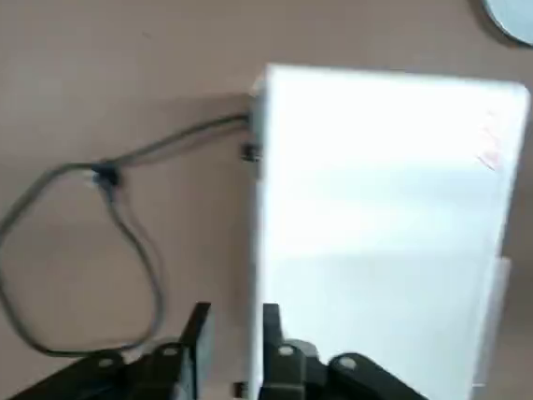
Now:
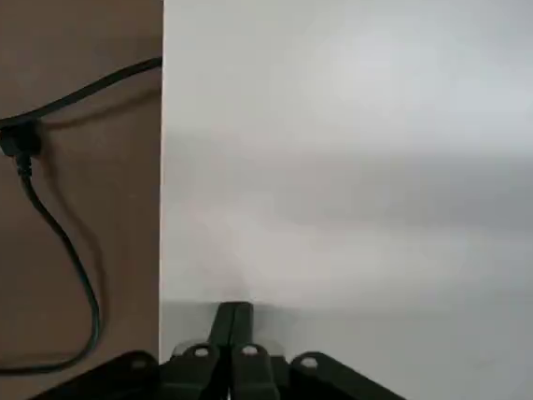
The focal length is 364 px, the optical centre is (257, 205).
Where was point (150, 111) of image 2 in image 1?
[204, 154]
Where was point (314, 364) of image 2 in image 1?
on the gripper
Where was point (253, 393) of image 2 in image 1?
on the gripper
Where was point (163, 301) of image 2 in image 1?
[265, 280]
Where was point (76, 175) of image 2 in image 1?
[146, 201]
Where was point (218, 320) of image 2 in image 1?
on the gripper
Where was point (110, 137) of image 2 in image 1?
[173, 173]
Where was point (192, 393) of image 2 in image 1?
on the gripper
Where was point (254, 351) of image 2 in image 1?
on the gripper
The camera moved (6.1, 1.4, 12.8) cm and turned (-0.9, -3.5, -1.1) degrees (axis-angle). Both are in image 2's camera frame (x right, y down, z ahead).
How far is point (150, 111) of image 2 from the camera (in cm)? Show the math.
In image 1: (204, 154)
Lens distortion: small
Corrected for the turn = (204, 154) rotated by (0.9, 3.5, 1.1) degrees = (227, 148)
Parallax in x = 227 - 150 = 77 px
Pixels from centre = 227 - 257 = -30 px
Depth = (focal length * move right - pixels from centre * move ahead) / parallax = (364 * 6.1 - (-30) * 12.8) / 77 = (2220.4 - (-384)) / 77 = 2604.4 / 77 = 33.8 cm
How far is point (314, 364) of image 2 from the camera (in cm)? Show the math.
In image 1: it moves with the camera, so can't triangulate
Depth by eye ≈ 10.1 cm
